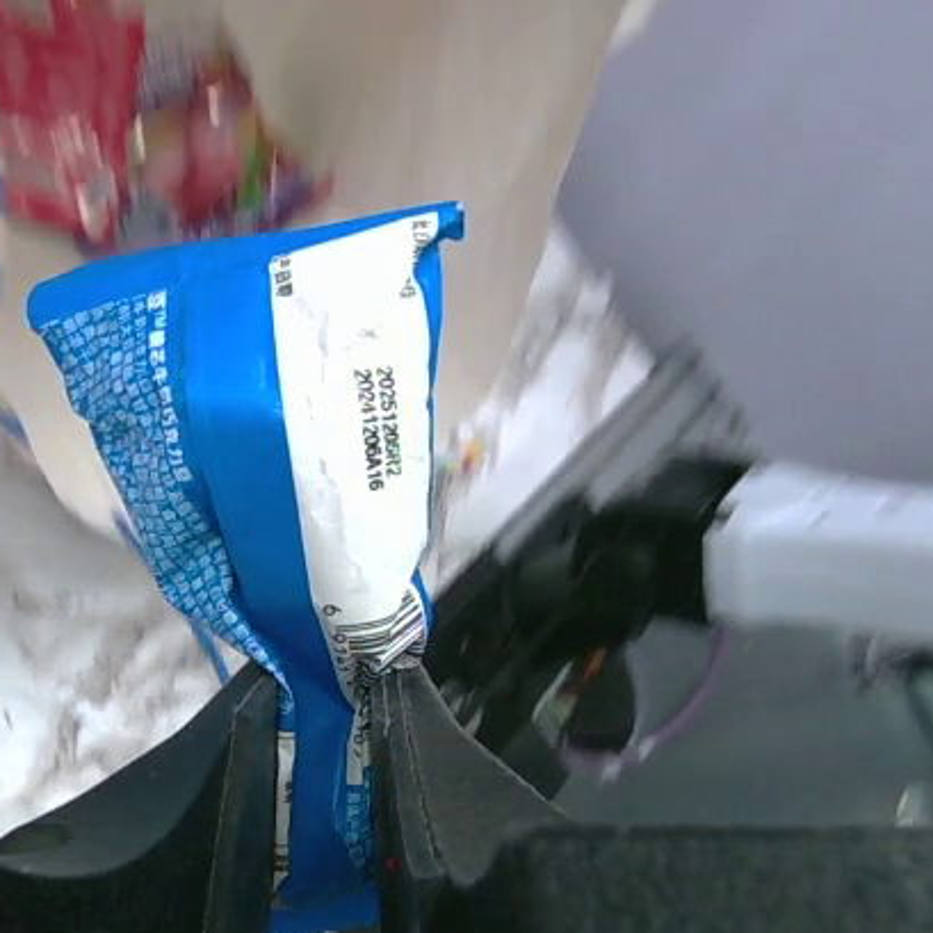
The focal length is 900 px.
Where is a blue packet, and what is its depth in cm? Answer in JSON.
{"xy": [252, 375], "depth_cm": 11.3}
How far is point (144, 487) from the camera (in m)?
0.125
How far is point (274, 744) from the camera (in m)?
0.118
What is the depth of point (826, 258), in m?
0.609
